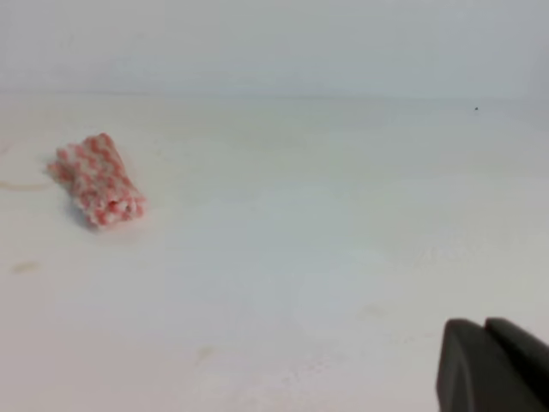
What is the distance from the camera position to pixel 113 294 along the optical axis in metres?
0.360

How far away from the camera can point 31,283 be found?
1.191 ft

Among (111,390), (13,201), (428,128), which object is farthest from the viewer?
(428,128)

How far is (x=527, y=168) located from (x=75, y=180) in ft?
1.435

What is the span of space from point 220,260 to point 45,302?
123 millimetres

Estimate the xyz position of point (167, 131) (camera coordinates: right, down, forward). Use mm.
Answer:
(-102, -93, 546)

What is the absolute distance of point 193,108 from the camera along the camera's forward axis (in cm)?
59.4

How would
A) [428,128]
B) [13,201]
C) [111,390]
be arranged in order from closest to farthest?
[111,390] < [13,201] < [428,128]

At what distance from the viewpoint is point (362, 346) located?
1.126 ft

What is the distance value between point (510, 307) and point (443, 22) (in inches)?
14.87

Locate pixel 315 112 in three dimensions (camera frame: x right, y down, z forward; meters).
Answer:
(0.058, -0.127, 0.608)

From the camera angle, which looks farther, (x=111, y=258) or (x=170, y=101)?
(x=170, y=101)

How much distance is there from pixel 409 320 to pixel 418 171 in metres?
0.202

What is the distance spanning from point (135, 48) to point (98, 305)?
35.7 centimetres

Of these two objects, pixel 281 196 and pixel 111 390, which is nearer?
pixel 111 390

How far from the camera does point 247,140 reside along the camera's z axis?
1.781 ft

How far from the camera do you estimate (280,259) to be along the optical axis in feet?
1.318

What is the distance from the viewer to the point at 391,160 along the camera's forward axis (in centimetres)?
53.3

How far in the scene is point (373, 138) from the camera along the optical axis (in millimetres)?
567

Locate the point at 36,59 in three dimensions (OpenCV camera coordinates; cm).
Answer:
(-25.9, -18.3, 59.7)

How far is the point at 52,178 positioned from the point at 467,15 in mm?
493

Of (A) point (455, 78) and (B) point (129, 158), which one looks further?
(A) point (455, 78)

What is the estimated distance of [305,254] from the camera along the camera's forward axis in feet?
1.340
